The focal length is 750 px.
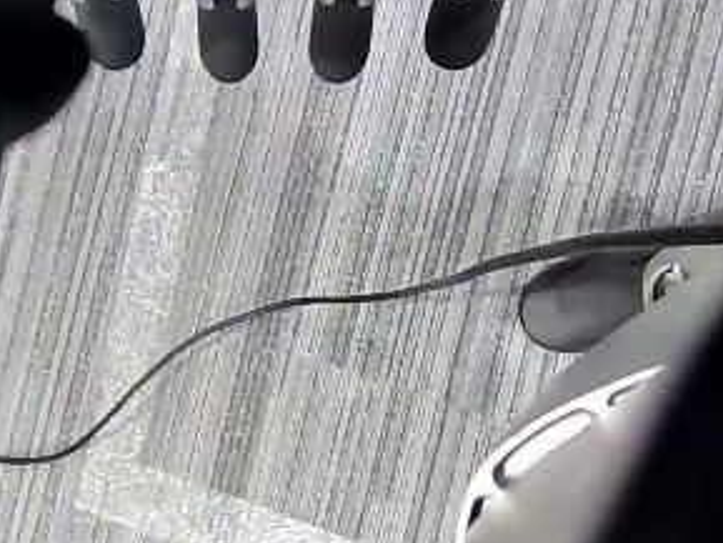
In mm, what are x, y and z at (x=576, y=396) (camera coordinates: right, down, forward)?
(57, 33, 228)

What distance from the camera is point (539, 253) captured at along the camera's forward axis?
1.875 ft

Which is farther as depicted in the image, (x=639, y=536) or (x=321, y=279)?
(x=321, y=279)

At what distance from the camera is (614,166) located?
58.1 centimetres

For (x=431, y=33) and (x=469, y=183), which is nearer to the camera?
(x=431, y=33)

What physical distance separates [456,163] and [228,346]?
232mm

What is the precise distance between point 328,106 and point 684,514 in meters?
0.534

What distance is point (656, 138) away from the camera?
577mm

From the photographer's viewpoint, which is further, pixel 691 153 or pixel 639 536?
pixel 691 153

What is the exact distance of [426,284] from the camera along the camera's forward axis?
0.592m

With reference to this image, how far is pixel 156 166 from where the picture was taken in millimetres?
625

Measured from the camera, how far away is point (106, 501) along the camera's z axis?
2.132 feet

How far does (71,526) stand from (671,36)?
618 mm

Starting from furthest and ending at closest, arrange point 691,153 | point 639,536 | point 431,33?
1. point 691,153
2. point 431,33
3. point 639,536

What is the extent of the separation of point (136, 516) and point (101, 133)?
0.331 m

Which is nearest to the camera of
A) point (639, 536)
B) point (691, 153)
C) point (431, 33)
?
point (639, 536)

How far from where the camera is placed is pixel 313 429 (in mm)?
616

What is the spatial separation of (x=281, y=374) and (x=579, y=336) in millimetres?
219

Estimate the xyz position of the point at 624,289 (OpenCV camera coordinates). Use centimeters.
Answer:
(17.2, 0.9, 55.9)

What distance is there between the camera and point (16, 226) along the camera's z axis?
0.648 m

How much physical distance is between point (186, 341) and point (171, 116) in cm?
19.2

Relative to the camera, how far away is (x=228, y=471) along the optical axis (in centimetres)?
62.9

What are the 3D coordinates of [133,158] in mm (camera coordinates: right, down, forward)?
(-196, -96, 627)
